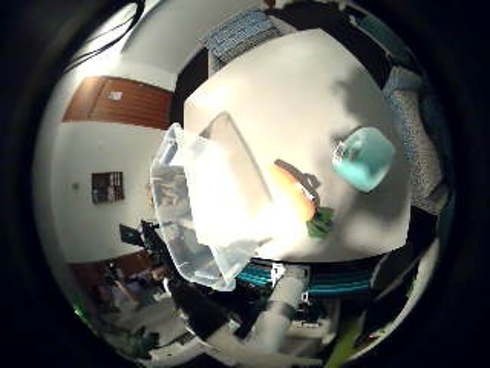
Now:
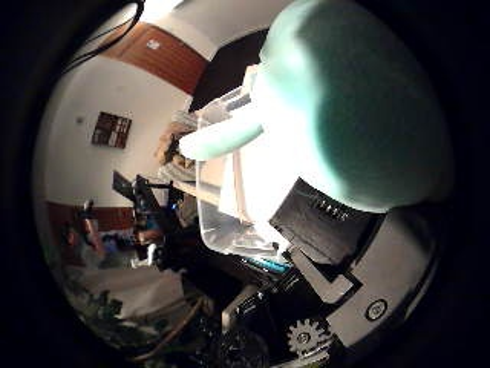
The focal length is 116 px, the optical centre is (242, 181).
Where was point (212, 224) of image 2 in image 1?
[186, 258]
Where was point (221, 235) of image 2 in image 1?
[196, 266]
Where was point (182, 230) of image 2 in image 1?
hidden
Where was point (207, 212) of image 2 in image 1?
[177, 251]
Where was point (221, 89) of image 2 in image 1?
hidden
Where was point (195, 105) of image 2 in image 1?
hidden
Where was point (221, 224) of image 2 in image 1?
[193, 257]
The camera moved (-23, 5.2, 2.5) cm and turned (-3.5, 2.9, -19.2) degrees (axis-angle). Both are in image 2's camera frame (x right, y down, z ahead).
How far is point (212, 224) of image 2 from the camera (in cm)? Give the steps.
In image 1: (186, 258)
Lens distortion: too large to triangulate
Estimated depth: about 33.8 cm
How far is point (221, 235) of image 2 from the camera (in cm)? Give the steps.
In image 1: (196, 266)
Lens distortion: too large to triangulate
Estimated depth: about 33.8 cm
